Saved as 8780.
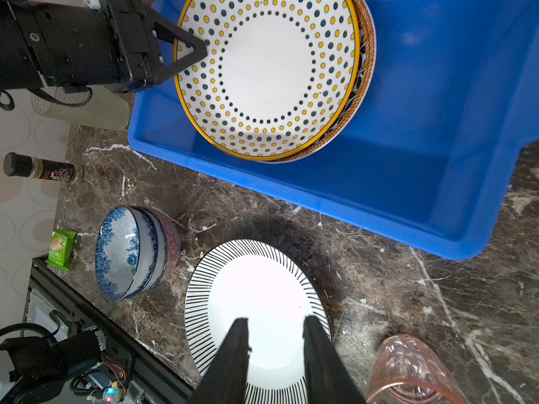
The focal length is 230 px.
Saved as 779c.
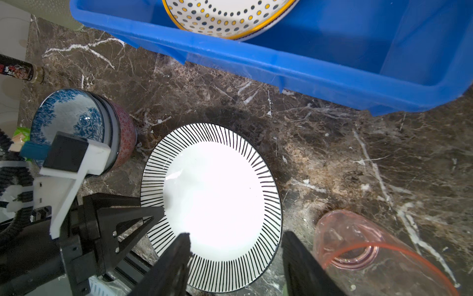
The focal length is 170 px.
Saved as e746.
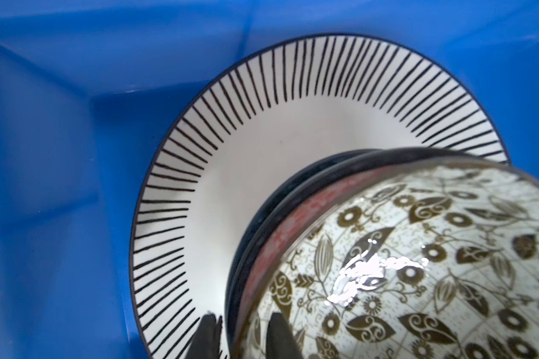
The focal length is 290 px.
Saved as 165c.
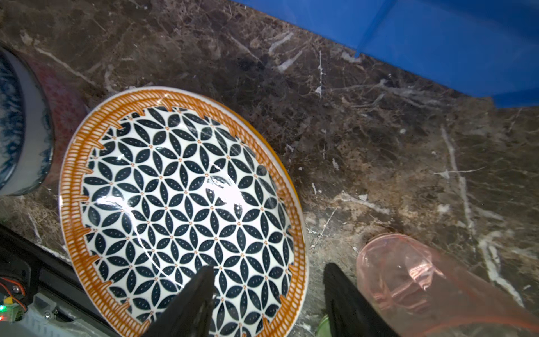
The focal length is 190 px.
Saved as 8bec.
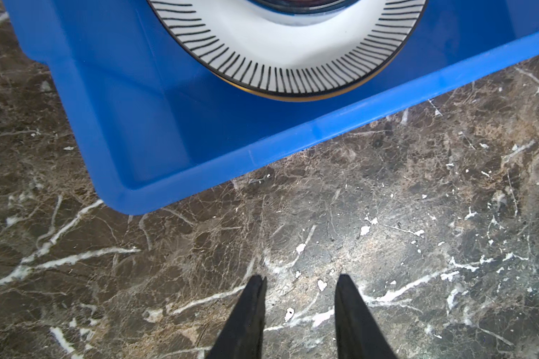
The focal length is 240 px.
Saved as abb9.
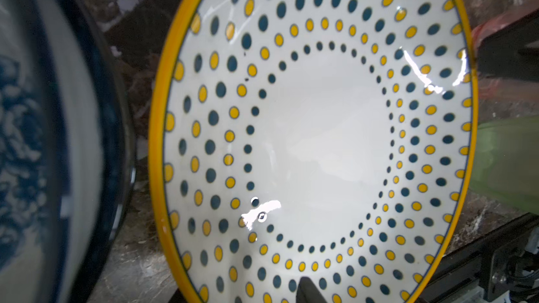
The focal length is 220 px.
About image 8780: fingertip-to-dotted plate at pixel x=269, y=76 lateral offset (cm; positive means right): -0.6
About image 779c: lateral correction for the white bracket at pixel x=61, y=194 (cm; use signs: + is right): -16.8
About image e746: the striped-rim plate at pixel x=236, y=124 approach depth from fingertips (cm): 8.4
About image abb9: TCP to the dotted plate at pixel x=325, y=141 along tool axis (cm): 7.0
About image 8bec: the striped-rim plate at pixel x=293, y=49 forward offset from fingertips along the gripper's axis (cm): 13.3
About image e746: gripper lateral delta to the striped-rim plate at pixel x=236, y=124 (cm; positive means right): -0.1
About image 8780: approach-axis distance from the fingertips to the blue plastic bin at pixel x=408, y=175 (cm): 16.0
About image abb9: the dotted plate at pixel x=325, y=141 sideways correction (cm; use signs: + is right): 5.3
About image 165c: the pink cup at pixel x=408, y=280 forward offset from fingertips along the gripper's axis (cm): 4.3
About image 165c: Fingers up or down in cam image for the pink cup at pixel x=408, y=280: down
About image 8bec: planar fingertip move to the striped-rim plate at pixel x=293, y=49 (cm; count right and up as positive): (-0.2, 7.4)
